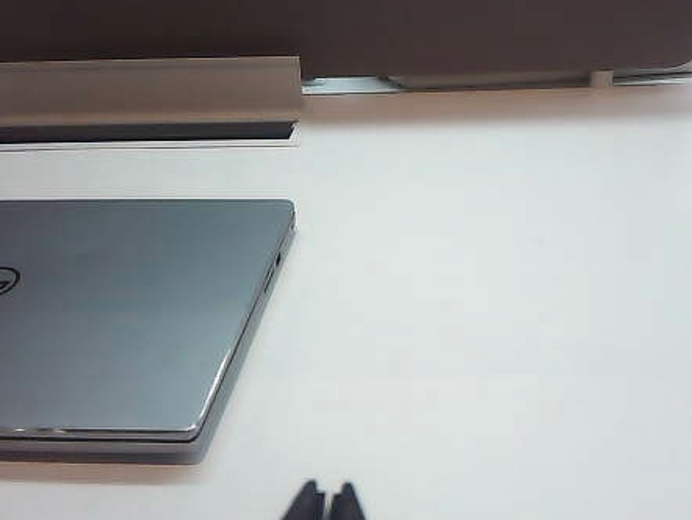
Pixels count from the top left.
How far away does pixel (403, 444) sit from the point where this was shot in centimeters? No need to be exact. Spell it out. thirty-two centimetres
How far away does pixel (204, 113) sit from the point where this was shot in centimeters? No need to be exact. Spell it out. seventy-five centimetres
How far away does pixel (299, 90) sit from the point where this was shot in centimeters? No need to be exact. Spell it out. seventy-four centimetres
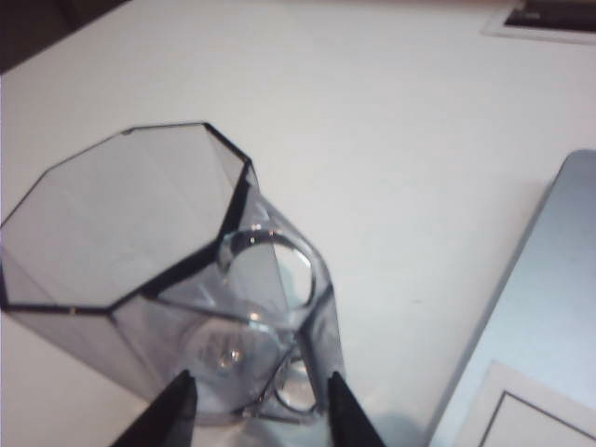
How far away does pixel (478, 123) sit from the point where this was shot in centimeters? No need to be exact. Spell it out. twenty-eight centimetres
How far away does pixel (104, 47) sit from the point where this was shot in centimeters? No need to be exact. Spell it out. fifty-one centimetres
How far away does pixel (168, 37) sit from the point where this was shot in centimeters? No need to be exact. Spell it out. forty-nine centimetres
